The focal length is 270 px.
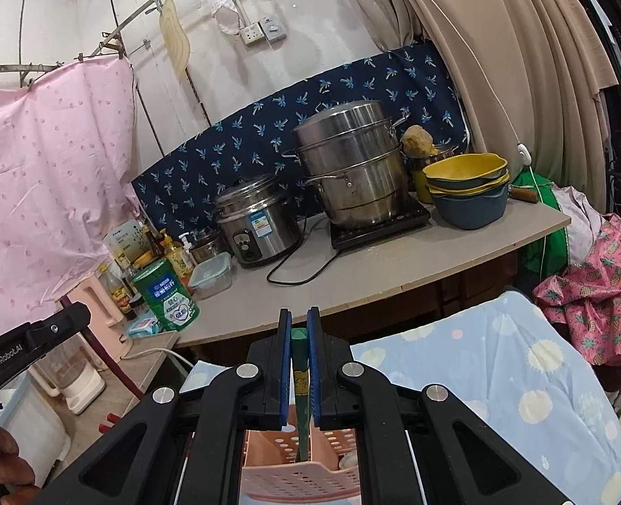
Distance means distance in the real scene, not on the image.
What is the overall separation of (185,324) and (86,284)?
304mm

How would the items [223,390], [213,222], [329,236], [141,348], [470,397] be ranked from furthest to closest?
[213,222] > [329,236] > [141,348] > [470,397] > [223,390]

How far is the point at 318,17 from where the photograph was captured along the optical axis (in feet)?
2.735

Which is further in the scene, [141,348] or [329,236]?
[329,236]

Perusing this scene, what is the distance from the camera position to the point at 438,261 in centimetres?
54.1

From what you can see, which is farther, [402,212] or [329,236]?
[329,236]

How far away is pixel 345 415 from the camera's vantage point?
0.063 m

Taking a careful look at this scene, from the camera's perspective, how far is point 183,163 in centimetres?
101.8

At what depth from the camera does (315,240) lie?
913 millimetres

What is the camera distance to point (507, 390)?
25.1 cm

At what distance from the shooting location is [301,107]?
2.974 ft

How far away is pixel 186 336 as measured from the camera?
0.638 meters

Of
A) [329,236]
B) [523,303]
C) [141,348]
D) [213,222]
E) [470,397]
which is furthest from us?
[213,222]

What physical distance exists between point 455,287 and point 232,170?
2.981 feet

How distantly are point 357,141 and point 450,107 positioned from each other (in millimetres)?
487

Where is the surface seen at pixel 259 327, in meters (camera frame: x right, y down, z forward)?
(-0.113, 0.166, 0.578)

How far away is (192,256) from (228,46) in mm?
937

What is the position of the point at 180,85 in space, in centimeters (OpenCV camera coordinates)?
(-58.8, -76.3, 96.4)

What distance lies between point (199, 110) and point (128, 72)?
47.6 centimetres

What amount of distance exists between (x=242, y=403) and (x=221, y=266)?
0.800m

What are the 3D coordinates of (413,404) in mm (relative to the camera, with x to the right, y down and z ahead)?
(31, 45, 67)

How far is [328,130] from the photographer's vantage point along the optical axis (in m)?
0.613

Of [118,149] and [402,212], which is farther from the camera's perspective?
[118,149]
